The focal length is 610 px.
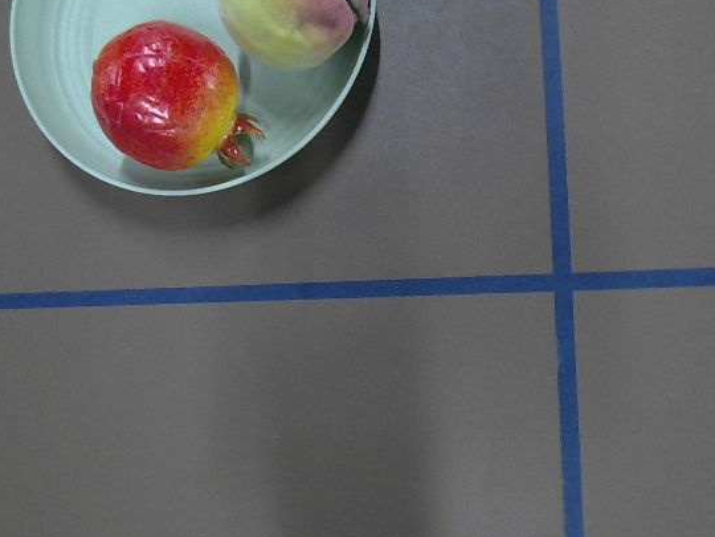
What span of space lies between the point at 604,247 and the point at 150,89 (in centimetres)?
25.8

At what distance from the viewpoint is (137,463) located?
368mm

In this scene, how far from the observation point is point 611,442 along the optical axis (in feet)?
1.11

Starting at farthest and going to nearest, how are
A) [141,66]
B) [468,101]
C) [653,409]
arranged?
[468,101], [653,409], [141,66]

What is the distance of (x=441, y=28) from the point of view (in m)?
0.37

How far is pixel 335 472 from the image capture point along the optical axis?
35.4 cm

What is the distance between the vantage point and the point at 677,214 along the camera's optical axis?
1.136ft

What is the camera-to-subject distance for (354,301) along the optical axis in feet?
1.19

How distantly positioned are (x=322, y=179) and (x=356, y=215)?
0.03 meters

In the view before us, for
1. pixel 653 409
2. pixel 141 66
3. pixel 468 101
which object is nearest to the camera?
pixel 141 66

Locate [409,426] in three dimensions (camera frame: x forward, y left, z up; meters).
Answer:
(0.352, -0.030, -0.091)

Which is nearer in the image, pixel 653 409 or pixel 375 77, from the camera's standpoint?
pixel 653 409

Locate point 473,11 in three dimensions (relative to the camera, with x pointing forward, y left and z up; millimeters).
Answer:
(371, -69, 154)

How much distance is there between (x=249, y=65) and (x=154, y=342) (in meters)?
0.18

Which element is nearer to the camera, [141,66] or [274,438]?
[141,66]

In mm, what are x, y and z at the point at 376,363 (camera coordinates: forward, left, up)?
(358, -11, -56)

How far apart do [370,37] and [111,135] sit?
0.496 feet

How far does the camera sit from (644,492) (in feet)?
1.10

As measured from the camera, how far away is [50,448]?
1.231 ft

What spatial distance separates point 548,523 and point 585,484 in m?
0.03

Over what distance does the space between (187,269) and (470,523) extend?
22.3cm

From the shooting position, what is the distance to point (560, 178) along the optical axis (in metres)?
0.35

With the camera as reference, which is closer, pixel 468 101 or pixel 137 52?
pixel 137 52
